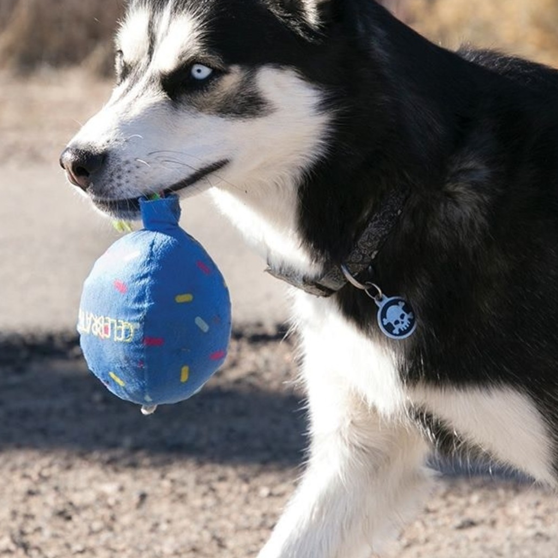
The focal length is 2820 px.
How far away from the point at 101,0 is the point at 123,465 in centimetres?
1034

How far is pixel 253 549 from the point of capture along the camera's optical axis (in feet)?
24.7

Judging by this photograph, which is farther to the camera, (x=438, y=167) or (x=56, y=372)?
(x=56, y=372)

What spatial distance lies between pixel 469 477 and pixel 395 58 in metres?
3.04

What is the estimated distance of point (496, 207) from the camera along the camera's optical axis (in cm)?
543

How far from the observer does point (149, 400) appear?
18.0ft

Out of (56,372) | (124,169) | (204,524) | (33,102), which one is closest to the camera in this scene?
(124,169)

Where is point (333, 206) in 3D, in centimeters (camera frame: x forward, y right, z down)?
(552, 11, -14)

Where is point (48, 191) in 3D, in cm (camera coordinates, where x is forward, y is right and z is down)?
(1342, -110, -42)

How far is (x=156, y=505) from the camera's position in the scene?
7933 millimetres

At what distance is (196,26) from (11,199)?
7.69 metres

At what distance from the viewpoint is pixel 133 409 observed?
9.06 m

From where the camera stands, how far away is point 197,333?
5.47m

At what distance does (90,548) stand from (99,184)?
7.60 ft

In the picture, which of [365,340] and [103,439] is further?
[103,439]

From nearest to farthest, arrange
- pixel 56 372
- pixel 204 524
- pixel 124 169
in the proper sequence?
pixel 124 169 → pixel 204 524 → pixel 56 372

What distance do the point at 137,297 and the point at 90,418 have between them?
3.59m

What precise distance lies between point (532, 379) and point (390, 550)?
2.29m

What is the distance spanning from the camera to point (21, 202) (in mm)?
13088

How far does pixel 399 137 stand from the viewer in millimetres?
5468

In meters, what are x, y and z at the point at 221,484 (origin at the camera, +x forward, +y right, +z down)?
(8.20, -0.17, 0.60)

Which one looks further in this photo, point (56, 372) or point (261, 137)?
point (56, 372)

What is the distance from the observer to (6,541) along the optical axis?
7.44 m
